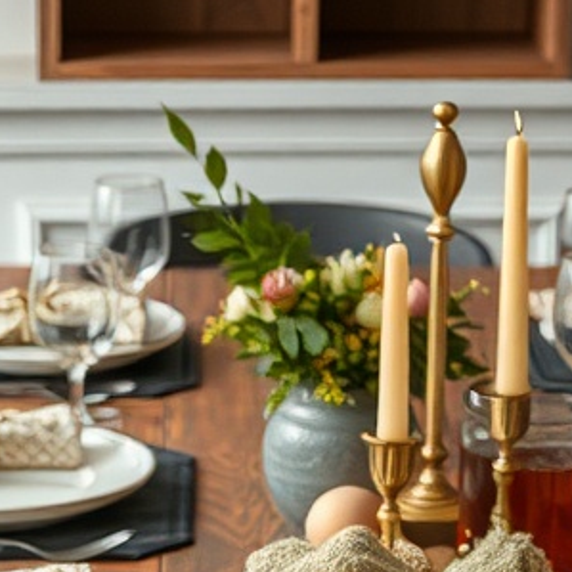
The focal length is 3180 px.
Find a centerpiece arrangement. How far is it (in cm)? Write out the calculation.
Position in the image: (307, 333)
Endpoints: (169, 110), (366, 481)
Span in the image = √((366 - 169)² + (481 - 110)²) = 420 px
Physical span ≈ 32.6 cm
Distance = focal length · physical span / span in the image = 3180 · 32.6 / 420 = 246.8 cm
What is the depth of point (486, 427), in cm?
233.9
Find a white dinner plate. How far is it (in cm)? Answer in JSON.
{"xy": [18, 486], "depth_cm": 267.4}
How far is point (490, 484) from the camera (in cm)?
235.0
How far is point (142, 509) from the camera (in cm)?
263.5
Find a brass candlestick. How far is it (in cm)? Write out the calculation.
Position in the image: (440, 234)
Endpoints: (431, 521), (444, 102)
Span in the image = √((444 - 431)² + (521 - 102)²) = 419 px
Physical span ≈ 31.2 cm
Distance = focal length · physical span / span in the image = 3180 · 31.2 / 419 = 236.8 cm
